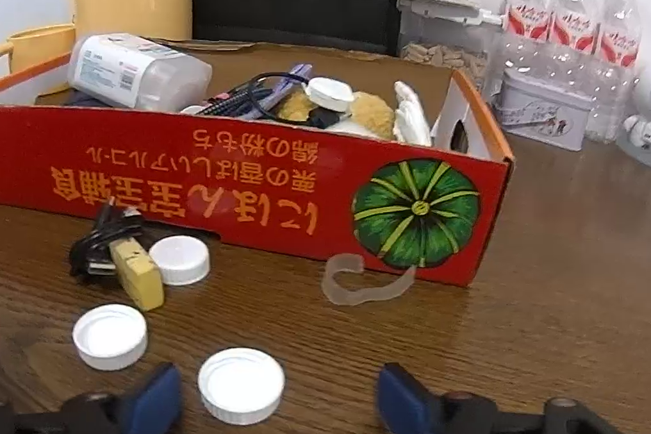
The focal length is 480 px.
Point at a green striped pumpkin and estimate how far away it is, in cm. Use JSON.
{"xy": [417, 211], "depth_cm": 21.3}
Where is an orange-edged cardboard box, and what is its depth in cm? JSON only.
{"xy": [268, 186], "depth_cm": 22.4}
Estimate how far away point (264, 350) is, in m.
0.191
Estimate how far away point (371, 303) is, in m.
0.219
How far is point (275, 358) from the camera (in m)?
0.188
